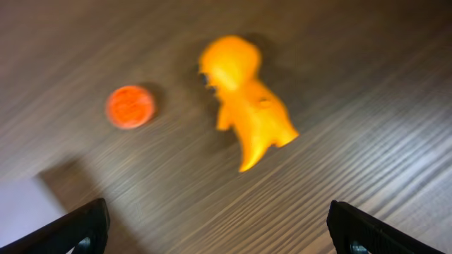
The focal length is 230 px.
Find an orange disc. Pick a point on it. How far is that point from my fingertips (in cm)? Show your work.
Where the fingertips would meet: at (223, 210), depth ≈ 9.5 cm
Orange disc: at (131, 109), depth ≈ 28.0 cm
Forward = object depth - fingertip depth = 28.0 - 9.5 = 18.5 cm
Right of the fingertips ≈ -11.4 cm
Down from the fingertips ≈ -5.5 cm
Straight-line distance = √(forward² + right² + down²) = √(18.5² + (-11.4)² + (-5.5)²) = 22.4 cm
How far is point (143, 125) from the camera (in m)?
0.303
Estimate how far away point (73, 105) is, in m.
0.305
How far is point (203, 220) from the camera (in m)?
0.300
